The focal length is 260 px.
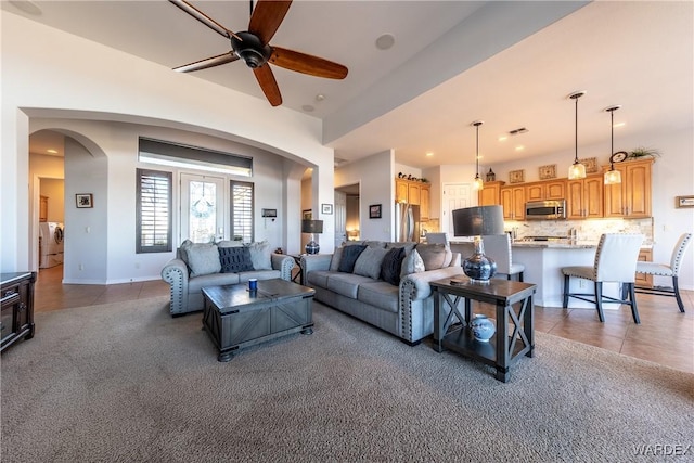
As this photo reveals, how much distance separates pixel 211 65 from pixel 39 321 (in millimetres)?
3428

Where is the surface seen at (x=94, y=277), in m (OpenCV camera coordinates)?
(-4.84, 0.87, 4.91)

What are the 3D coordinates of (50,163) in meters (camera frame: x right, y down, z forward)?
(-7.54, -1.74, 6.51)

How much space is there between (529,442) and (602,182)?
603cm

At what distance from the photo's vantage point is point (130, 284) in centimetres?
486

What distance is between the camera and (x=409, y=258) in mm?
2646

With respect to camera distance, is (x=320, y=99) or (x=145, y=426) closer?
(x=145, y=426)

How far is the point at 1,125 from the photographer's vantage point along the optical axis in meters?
2.68

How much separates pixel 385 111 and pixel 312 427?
384 cm

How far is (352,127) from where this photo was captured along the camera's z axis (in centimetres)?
449

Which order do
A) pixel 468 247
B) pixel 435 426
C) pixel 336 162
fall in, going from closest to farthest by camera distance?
pixel 435 426 → pixel 468 247 → pixel 336 162

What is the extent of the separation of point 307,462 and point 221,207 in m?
5.88

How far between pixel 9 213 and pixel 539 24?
5.45 meters

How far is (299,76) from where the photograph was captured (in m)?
3.77

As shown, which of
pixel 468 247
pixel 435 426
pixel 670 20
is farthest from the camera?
pixel 468 247

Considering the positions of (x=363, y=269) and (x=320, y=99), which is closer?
(x=363, y=269)

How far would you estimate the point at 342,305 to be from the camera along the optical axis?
125 inches

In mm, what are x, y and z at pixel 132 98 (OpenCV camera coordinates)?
(-2834, -1765, 3391)

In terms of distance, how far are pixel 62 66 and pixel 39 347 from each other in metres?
3.11

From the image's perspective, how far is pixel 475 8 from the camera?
8.57 ft

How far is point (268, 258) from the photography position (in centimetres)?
407

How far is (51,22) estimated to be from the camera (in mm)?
2857

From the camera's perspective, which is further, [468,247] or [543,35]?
[468,247]
